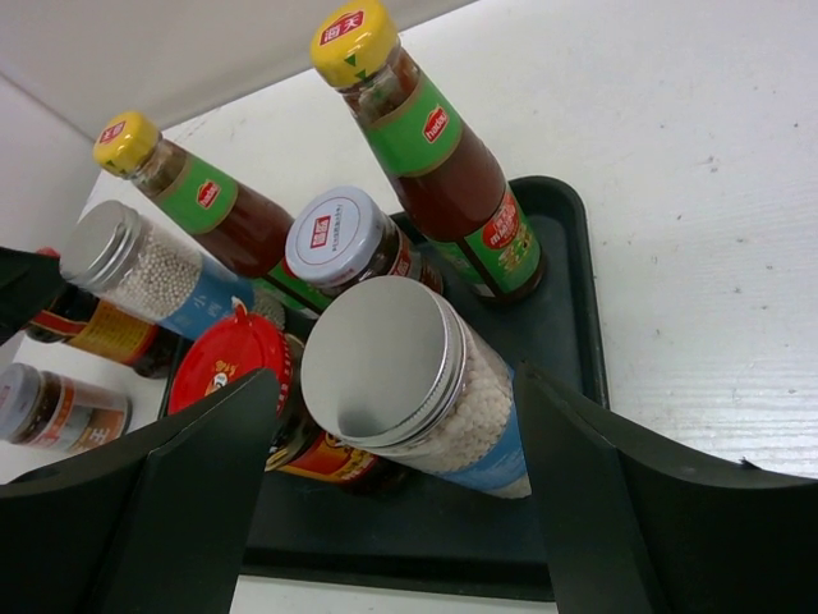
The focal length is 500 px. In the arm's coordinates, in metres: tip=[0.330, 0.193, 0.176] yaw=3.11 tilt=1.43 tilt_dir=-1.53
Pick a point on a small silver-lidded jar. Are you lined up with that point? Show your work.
Small silver-lidded jar: pixel (64, 403)
Spot straight below the gripper: (403, 382)
Error right in the picture ≈ -0.363 m
Error up in the picture ≈ 0.087 m (measured parallel to the ground, though from here the point appears below the landing spot)
Picture right, in the arm's axes = (cos(yaw), sin(yaw)) = (cos(3.11), sin(3.11)) = (-1.000, 0.032)
Picture up, in the arm's axes = (-sin(yaw), cos(yaw)) = (-0.032, -1.000)
Move = error right × picture right + error up × picture up = -0.363 × (-1.000, 0.032) + 0.087 × (-0.032, -1.000) = (0.360, -0.099) m
New position = tip + move = (0.330, 0.193) + (0.360, -0.099) = (0.690, 0.094) m
Length of the move = √(0.360² + (-0.099)²) = 0.373 m
Lined up (within 0.02 m)? 0.373 ≥ 0.02, so no
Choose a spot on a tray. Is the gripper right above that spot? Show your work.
Tray: pixel (563, 230)
Spot straight below the gripper: (403, 382)
Error right in the picture ≈ 0.036 m
Error up in the picture ≈ 0.147 m
Picture right, in the arm's axes = (cos(yaw), sin(yaw)) = (cos(3.11), sin(3.11)) = (-1.000, 0.032)
Picture up, in the arm's axes = (-sin(yaw), cos(yaw)) = (-0.032, -1.000)
Move = error right × picture right + error up × picture up = 0.036 × (-1.000, 0.032) + 0.147 × (-0.032, -1.000) = (-0.041, -0.146) m
New position = tip + move = (0.330, 0.193) + (-0.041, -0.146) = (0.289, 0.047) m
Length of the move = √((-0.041)² + (-0.146)²) = 0.152 m
Lined up (within 0.02 m)? 0.152 ≥ 0.02, so no
